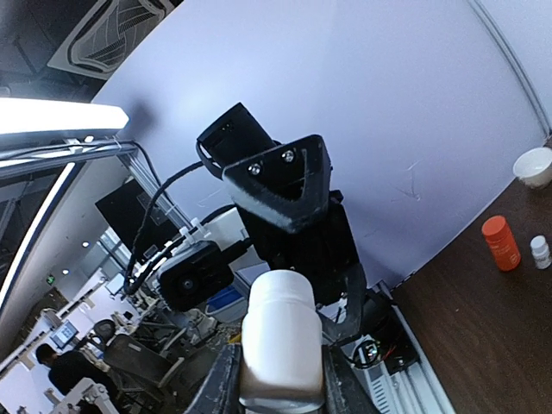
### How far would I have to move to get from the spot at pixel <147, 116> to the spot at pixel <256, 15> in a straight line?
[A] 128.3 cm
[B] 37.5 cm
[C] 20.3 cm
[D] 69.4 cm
[B]

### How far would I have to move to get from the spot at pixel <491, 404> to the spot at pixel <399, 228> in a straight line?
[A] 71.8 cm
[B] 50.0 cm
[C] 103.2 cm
[B]

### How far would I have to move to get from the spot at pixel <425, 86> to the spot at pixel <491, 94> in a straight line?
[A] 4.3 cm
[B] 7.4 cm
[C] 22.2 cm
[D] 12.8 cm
[C]

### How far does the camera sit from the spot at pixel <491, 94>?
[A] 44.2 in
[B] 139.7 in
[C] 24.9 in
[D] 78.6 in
[C]

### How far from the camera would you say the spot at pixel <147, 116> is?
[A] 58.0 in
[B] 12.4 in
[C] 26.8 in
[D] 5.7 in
[C]

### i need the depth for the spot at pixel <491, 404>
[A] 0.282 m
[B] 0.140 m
[A]

